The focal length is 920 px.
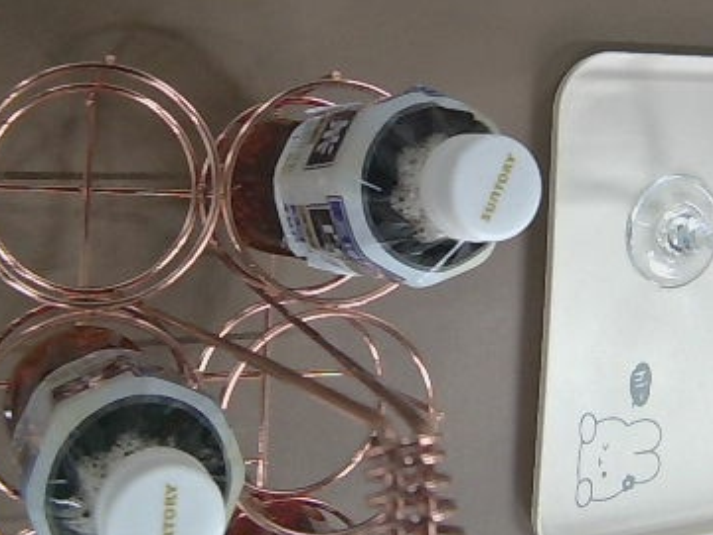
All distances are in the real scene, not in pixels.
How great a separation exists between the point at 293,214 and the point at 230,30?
0.136m

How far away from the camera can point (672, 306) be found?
57.7 centimetres

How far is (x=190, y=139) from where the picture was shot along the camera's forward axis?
444 millimetres

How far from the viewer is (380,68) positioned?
1.562ft

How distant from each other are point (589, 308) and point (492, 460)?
0.107m

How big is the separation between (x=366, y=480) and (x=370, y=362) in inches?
2.64

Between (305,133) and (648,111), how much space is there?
273 mm

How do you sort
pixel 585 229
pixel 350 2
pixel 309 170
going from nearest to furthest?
pixel 309 170 → pixel 350 2 → pixel 585 229

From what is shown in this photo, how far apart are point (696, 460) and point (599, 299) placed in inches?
5.49

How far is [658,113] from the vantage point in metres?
0.545

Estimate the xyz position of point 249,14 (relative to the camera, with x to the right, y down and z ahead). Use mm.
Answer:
(-53, -125, 445)

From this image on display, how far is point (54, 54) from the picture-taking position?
416 millimetres

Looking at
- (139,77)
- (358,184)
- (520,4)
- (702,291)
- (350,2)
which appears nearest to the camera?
(358,184)

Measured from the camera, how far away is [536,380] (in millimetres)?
551

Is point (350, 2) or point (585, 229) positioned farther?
point (585, 229)

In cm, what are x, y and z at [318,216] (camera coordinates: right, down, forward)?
(-1.3, -1.8, 32.8)

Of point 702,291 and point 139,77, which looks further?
point 702,291

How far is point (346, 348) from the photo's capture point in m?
0.501

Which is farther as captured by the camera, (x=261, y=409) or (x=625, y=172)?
(x=625, y=172)

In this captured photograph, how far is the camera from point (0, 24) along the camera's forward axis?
0.404 m

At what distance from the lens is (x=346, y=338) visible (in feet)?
1.639

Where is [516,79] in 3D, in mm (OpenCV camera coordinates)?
(89, -105, 508)

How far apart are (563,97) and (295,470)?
0.829ft
